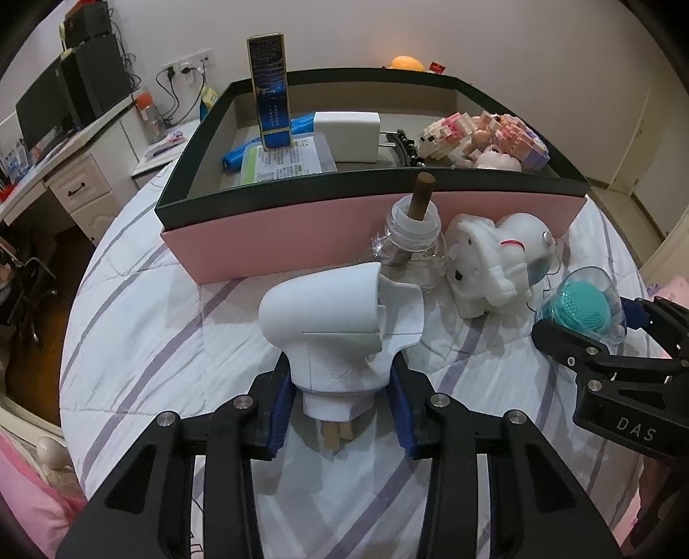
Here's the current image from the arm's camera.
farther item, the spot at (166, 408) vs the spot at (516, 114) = spot at (516, 114)
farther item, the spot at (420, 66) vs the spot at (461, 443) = spot at (420, 66)
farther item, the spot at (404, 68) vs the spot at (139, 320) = spot at (404, 68)
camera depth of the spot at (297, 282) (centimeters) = 8.4
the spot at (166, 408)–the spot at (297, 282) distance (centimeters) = 9.6
